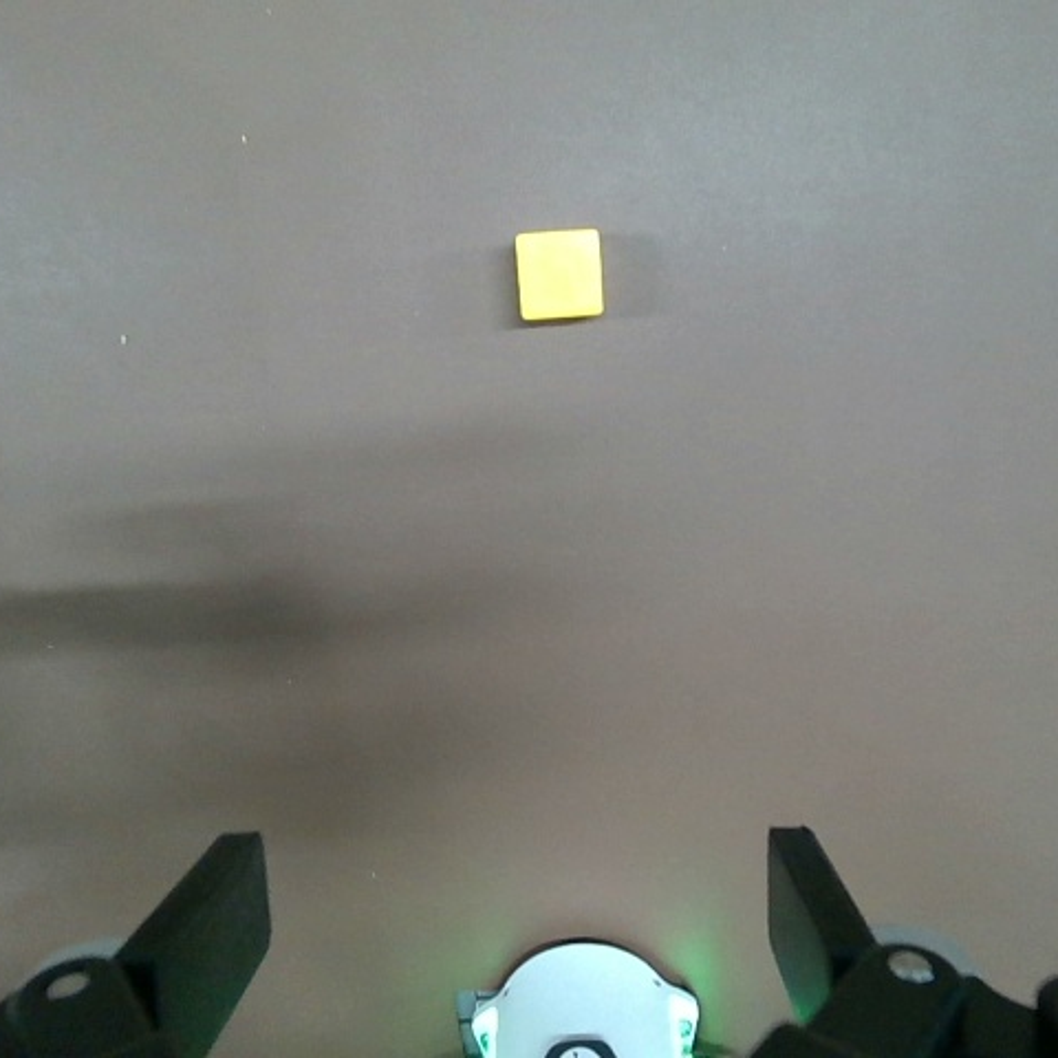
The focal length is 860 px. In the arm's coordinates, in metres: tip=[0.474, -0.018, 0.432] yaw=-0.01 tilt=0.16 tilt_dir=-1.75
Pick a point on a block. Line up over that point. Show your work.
Block: at (558, 274)
Going straight down, the gripper lands at: (568, 447)
Offset right in the image ≈ -0.004 m
Offset up in the image ≈ 0.114 m
Image right, in the arm's axes = (cos(yaw), sin(yaw)) = (cos(-0.01), sin(-0.01)) = (1.000, -0.010)
Image up, in the arm's axes = (-sin(yaw), cos(yaw)) = (0.010, 1.000)
Move = offset right * image right + offset up * image up = -0.004 * (1.000, -0.010) + 0.114 * (0.010, 1.000) = (-0.003, 0.114) m
New position = tip + move = (0.474, -0.018) + (-0.003, 0.114) = (0.471, 0.096) m
Distance to move = sqrt((-0.003)^2 + 0.114^2) = 0.114 m
Already lined up (within 0.02 m)? 0.114 >= 0.02, so no
